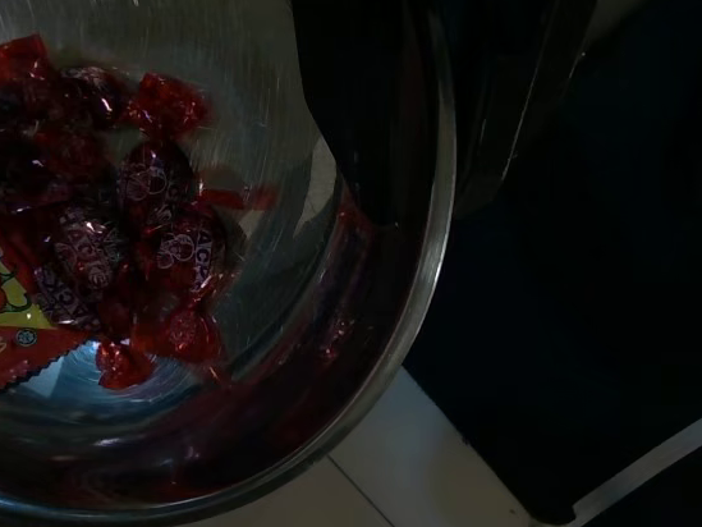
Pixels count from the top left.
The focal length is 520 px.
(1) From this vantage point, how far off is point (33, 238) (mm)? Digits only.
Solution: 142
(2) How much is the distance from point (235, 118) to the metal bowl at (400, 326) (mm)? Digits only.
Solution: 75
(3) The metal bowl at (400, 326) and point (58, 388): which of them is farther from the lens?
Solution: point (58, 388)
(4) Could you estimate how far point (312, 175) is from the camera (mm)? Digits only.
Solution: 130
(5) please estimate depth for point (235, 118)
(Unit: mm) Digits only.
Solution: 135
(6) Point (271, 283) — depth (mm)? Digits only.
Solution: 140
